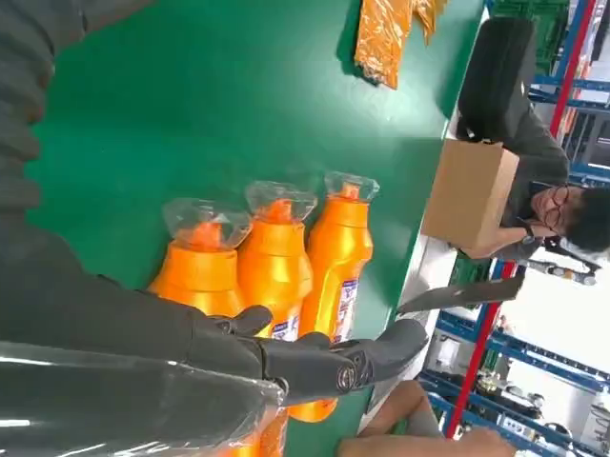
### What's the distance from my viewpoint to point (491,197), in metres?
Approximately 0.822 metres.

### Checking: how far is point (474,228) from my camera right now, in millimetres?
The depth is 832 millimetres.

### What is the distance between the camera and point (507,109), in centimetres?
About 85.8 centimetres from the camera.

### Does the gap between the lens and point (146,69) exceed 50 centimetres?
No.

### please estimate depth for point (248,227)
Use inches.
Maybe 11.6 inches.

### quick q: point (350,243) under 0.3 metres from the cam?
No.

